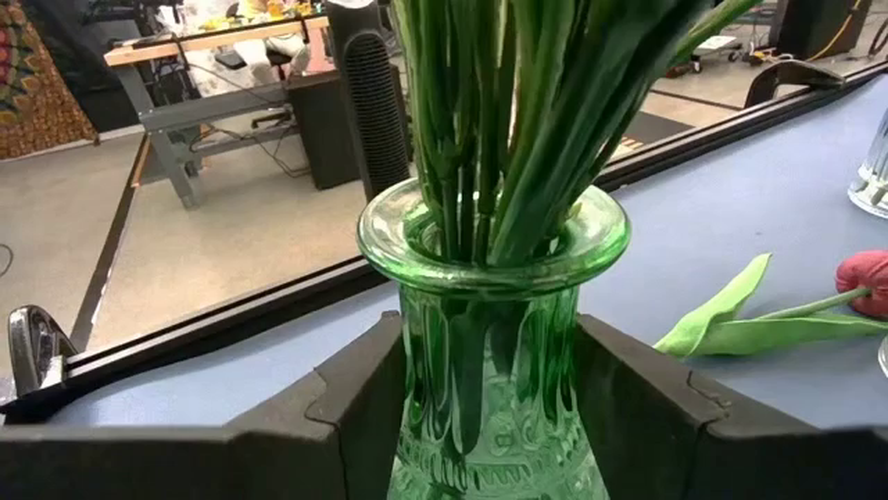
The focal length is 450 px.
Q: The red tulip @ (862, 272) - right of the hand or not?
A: Yes
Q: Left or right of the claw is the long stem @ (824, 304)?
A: My answer: right.
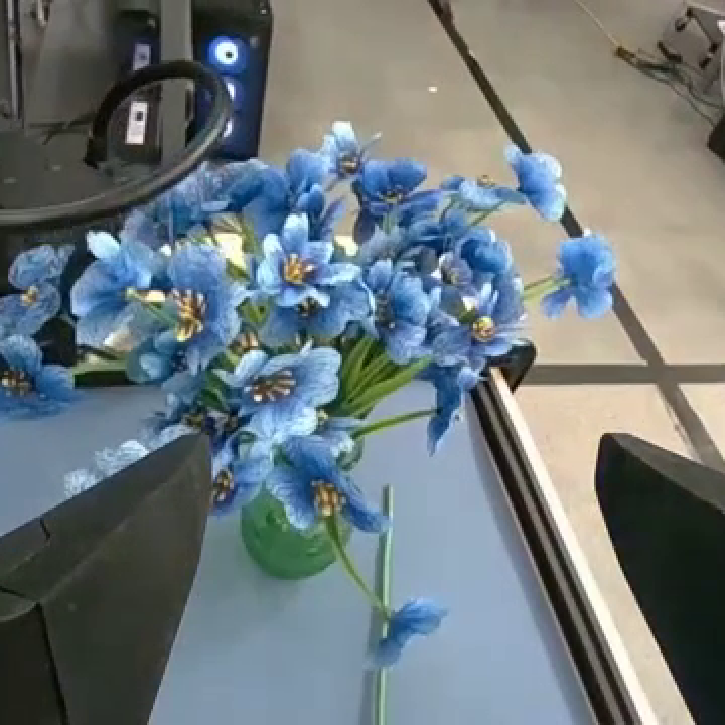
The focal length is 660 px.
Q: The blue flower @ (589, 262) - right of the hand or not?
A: Yes
